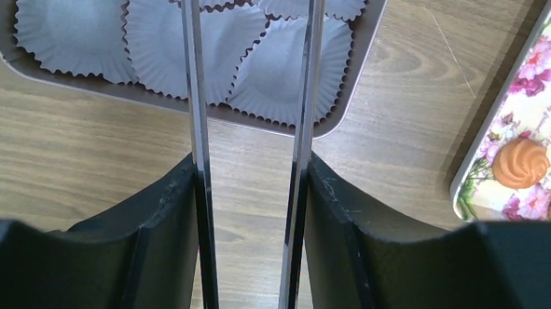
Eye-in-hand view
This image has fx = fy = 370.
Input: On screen, relative to the floral tray at pixel (520,112), is the orange swirl cookie up or down?
Output: down
Input: in the photo, which way should the gripper shift sideways to get out of the way of the floral tray at pixel (520,112)?
Output: left
Input: Assess: does a 3 cm forward motion of the gripper take the fingertips past the orange swirl cookie?
Output: No
Input: gripper moves left: farther from the orange swirl cookie?
Output: Yes
Input: Would a 20 cm advance of the gripper push its fingertips past the spot where they're even with the floral tray at pixel (520,112)?
Output: Yes
